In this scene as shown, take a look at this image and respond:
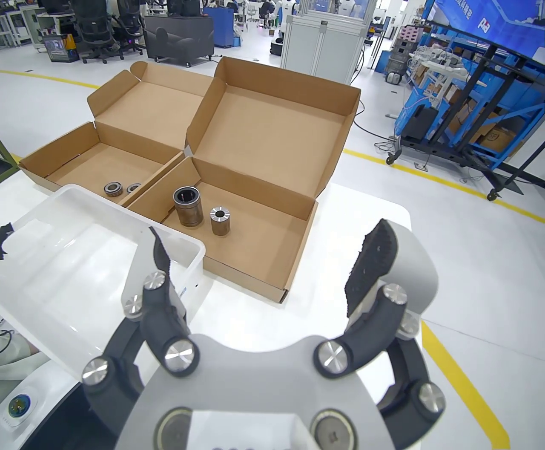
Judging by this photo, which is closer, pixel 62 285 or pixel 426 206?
pixel 62 285

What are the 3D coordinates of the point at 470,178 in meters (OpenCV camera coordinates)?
(1.939, -0.360, 1.793)

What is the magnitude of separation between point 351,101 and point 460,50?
3.19 m

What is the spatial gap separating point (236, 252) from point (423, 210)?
1584 millimetres

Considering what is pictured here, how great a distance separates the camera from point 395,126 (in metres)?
2.34

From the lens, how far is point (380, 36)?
12.341 feet

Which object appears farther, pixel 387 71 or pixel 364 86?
pixel 387 71

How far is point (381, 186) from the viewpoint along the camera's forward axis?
1.56m

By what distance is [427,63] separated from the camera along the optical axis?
159.2 centimetres

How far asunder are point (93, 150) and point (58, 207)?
0.29 meters

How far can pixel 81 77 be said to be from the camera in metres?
2.35

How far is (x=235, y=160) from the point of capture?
0.46 m

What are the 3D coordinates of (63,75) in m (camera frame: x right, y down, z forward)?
(-2.626, -1.835, 2.383)

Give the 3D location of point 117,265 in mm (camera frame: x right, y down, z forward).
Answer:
(-274, 89, 366)

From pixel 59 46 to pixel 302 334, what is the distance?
4637 mm

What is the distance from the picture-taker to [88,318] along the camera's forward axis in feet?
1.00

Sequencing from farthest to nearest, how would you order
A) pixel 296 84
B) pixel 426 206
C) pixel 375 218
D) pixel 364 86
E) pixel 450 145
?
pixel 364 86 > pixel 450 145 > pixel 426 206 > pixel 375 218 > pixel 296 84

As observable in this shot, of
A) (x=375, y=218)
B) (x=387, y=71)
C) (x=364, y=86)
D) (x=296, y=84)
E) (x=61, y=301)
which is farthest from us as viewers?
(x=387, y=71)

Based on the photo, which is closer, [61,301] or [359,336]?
[359,336]

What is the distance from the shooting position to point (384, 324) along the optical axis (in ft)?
0.22

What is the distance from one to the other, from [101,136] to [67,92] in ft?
8.41

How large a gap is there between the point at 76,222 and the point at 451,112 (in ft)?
8.01

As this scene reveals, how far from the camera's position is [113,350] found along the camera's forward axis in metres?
0.07
